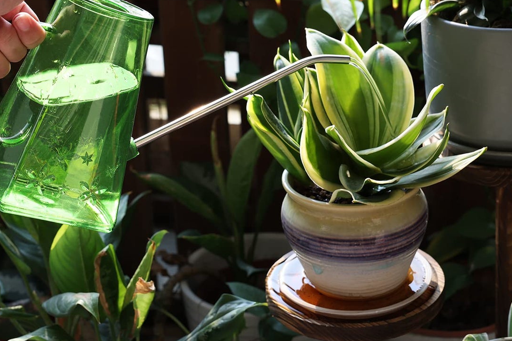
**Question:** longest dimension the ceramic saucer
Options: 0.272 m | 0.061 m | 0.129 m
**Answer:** 0.129 m

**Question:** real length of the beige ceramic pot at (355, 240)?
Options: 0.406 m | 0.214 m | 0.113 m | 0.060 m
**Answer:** 0.113 m

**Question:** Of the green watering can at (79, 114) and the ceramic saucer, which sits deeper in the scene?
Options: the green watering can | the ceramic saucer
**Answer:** the ceramic saucer

